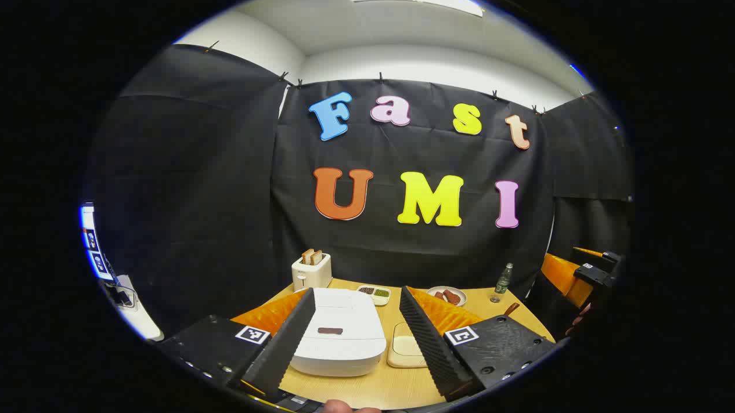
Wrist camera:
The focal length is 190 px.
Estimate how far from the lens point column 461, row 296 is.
The depth of point column 461, row 296 is 662 millimeters.

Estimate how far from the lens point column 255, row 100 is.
The depth of point column 255, row 100 is 707 millimeters.

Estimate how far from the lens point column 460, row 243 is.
The depth of point column 460, row 243 is 855 millimeters.

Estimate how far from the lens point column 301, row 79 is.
The depth of point column 301, row 79 is 925 millimeters.

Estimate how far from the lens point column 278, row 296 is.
The depth of point column 278, row 296 is 608 millimeters.

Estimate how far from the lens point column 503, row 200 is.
The depth of point column 503, row 200 is 798 millimeters.

